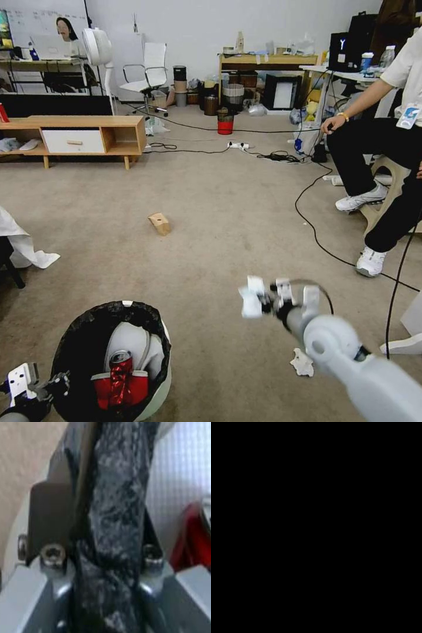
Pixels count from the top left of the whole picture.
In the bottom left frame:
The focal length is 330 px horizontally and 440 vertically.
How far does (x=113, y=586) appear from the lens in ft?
0.314

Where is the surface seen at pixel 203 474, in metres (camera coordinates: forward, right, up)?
(0.209, 0.057, 0.024)

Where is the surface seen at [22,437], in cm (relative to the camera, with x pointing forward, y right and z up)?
(46.2, -11.8, 9.6)

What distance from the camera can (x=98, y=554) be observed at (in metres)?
0.095

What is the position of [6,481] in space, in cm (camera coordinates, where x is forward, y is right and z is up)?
(43.4, -13.3, 4.6)

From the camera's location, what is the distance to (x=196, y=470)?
208 millimetres

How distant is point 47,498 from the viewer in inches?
4.68

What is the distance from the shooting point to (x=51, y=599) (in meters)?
0.091

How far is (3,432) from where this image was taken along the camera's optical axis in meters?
0.447

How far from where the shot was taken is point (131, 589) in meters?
0.097

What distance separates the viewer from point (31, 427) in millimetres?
474

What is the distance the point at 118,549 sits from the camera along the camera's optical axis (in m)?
0.096
